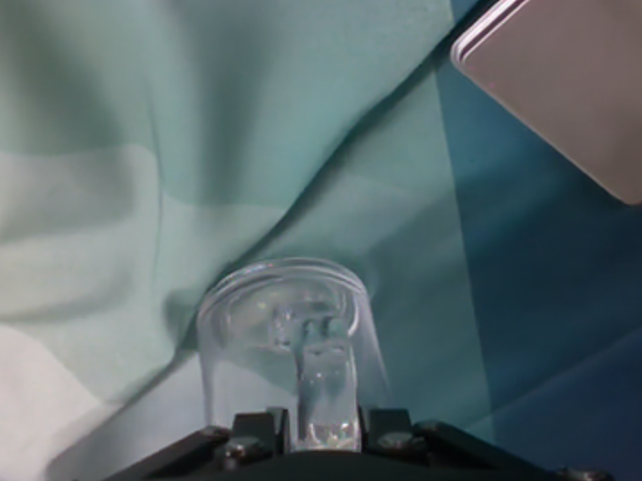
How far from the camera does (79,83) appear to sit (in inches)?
10.62

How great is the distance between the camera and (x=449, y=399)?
412 millimetres

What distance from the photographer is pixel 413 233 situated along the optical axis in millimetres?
330

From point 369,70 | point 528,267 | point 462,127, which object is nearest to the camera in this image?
point 369,70

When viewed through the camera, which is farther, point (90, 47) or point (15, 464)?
point (15, 464)

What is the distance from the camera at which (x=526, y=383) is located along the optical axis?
0.406m

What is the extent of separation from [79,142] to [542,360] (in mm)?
239

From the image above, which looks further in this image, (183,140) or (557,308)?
(557,308)

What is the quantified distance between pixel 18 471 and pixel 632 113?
1.005ft

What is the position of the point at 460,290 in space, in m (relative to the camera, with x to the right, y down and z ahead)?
(0.061, 0.022, 0.356)

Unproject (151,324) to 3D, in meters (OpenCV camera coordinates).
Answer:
(-0.070, 0.035, 0.338)

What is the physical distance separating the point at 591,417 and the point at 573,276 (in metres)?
0.112

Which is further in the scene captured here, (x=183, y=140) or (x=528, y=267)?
(x=528, y=267)

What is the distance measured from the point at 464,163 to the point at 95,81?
13.7 centimetres

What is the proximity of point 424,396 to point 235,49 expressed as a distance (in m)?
0.220

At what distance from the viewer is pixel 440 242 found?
0.334 metres

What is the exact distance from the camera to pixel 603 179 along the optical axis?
0.302m

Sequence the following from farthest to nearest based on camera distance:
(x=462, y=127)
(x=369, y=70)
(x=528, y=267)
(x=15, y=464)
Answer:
(x=15, y=464) > (x=528, y=267) > (x=462, y=127) > (x=369, y=70)

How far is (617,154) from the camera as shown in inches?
11.54

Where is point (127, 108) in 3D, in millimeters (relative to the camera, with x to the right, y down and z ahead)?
(-67, -46, 278)

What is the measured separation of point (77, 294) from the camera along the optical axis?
0.336m

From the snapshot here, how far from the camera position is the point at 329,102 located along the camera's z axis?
0.876ft
